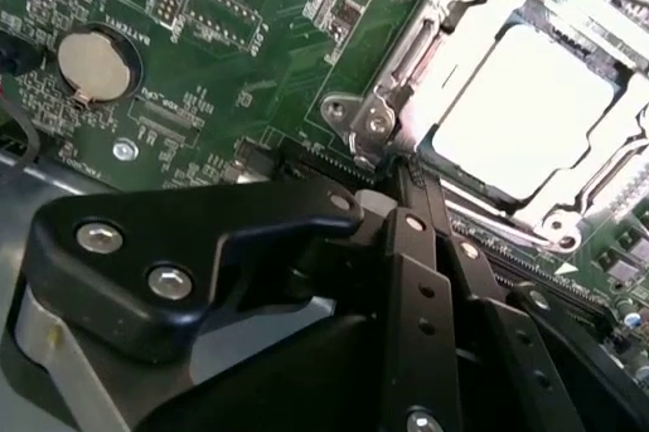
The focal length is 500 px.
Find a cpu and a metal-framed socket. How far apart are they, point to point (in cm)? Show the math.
Cpu: pixel (526, 112), depth ≈ 14.7 cm
Metal-framed socket: pixel (371, 115), depth ≈ 14.9 cm
Difference across the image ≈ 4.6 cm
Depth difference = 14.9 - 14.7 = 0.2 cm
Total distance = √(difference across the image² + depth difference²) = √(4.6² + 0.2²) = 4.6 cm
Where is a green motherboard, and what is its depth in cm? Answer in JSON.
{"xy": [222, 0], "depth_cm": 13.8}
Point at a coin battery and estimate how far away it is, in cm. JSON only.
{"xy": [95, 62], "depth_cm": 14.1}
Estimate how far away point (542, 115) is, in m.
0.15
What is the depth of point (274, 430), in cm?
6.4
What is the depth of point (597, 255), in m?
0.18
